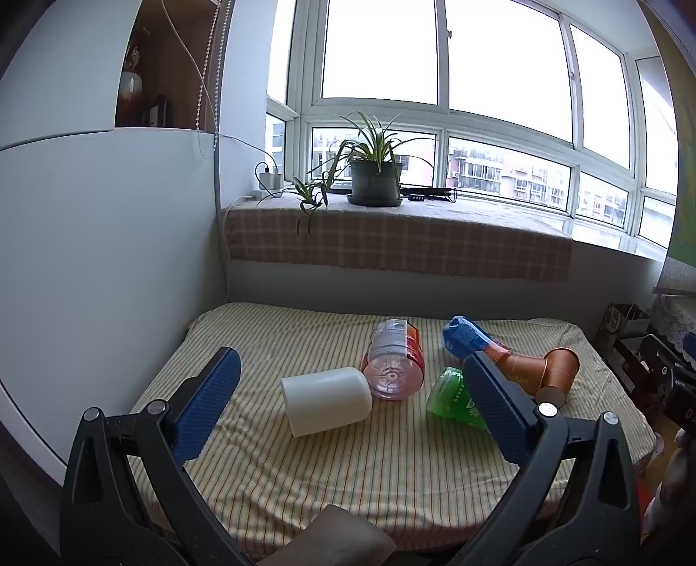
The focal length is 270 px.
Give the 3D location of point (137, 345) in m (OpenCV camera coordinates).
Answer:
(-0.375, 0.123, 0.353)

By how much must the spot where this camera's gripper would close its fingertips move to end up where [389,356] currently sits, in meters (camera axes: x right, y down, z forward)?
(0.050, 0.063, 0.186)

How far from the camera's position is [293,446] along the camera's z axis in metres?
0.266

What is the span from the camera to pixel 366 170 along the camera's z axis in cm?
64.1

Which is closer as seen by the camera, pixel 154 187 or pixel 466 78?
pixel 154 187

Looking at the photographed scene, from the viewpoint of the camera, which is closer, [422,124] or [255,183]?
[255,183]

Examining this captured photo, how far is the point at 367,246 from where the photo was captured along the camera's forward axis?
0.605 m

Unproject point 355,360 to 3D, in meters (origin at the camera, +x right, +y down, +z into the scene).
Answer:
(0.009, 0.136, 0.419)

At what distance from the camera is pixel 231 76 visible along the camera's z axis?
1.661ft

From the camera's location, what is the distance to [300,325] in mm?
506

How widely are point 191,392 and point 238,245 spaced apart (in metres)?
0.615

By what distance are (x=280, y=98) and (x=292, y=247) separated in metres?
0.871

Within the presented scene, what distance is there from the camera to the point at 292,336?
470 millimetres

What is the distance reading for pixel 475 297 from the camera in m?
0.621

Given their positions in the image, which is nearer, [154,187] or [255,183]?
[154,187]

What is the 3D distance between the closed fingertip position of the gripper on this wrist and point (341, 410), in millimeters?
179

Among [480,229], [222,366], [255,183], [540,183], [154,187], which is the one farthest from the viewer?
[540,183]

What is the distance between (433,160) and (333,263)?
3.065 ft

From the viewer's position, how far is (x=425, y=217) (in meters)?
0.572

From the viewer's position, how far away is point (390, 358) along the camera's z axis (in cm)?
31.6

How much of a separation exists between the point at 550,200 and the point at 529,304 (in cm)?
106.8

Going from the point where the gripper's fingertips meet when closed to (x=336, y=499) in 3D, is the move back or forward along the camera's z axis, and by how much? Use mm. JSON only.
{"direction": "forward", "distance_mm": 72}

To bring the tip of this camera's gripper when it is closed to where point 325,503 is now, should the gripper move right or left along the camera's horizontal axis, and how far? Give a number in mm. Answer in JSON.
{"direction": "left", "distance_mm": 24}

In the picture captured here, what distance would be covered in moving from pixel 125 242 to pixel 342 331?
42.2 centimetres

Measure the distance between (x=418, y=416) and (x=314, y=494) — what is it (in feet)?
0.555

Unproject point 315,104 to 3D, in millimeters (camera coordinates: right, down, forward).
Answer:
(-167, -846, 1123)

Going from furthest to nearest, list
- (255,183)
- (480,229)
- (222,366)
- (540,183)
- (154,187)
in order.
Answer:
(540,183)
(255,183)
(480,229)
(154,187)
(222,366)
